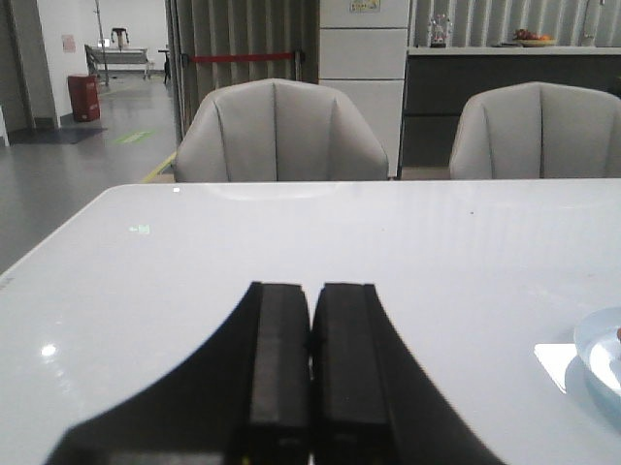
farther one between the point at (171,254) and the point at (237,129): the point at (237,129)
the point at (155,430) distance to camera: 6.5 cm
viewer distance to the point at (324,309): 10.3 cm
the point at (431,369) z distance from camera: 39.5 cm
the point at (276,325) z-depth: 9.6 cm
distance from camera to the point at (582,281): 53.8 cm
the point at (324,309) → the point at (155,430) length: 4.6 cm
